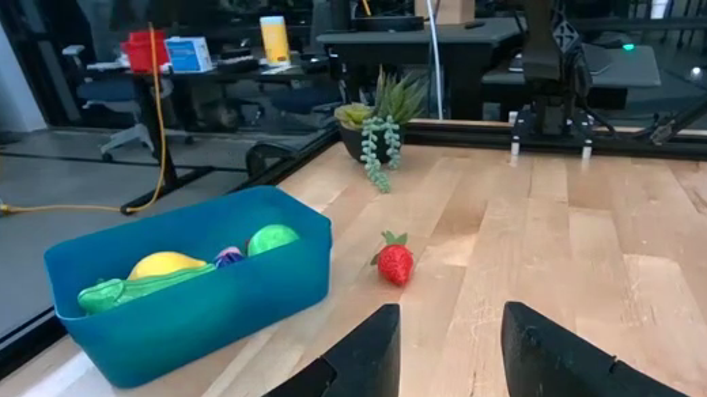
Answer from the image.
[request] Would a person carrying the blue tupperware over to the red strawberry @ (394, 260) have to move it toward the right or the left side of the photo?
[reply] Right.
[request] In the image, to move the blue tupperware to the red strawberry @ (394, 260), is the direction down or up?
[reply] Up.
